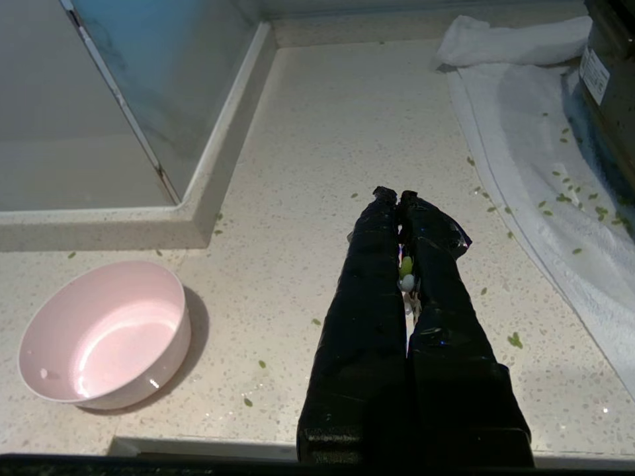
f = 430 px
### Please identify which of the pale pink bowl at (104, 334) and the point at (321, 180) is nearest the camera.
The pale pink bowl at (104, 334)

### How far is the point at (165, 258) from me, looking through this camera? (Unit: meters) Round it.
0.42 meters

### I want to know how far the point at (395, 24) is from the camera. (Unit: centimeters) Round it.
65 centimeters

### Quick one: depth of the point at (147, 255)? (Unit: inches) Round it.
17 inches

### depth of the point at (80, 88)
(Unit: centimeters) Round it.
32 centimeters

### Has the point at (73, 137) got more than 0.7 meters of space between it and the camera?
No

